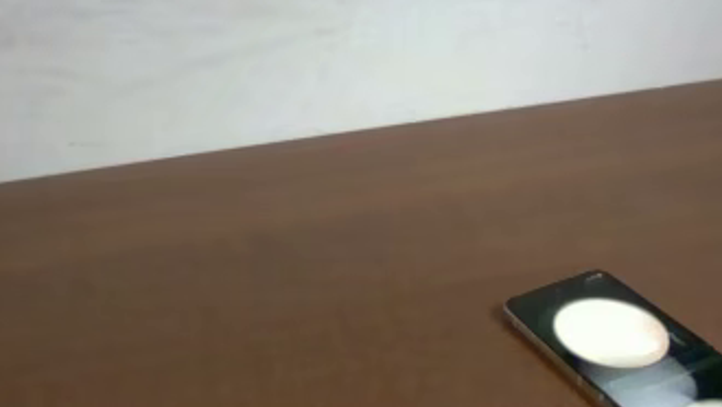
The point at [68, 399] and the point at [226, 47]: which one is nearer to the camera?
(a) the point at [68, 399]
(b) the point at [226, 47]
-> a
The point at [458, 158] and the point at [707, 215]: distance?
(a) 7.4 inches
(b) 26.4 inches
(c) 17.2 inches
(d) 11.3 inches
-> a
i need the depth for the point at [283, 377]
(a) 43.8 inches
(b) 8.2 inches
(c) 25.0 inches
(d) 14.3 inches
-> d
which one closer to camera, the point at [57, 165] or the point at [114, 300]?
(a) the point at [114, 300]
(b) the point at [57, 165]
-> a
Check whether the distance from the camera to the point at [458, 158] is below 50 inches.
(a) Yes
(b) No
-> a
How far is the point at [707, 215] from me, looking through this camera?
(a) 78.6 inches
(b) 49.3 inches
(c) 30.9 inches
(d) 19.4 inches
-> d
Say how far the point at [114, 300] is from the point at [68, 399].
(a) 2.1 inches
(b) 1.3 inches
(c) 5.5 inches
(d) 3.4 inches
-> d
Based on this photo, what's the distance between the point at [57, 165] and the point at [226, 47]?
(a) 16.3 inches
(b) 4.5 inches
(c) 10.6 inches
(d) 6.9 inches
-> d
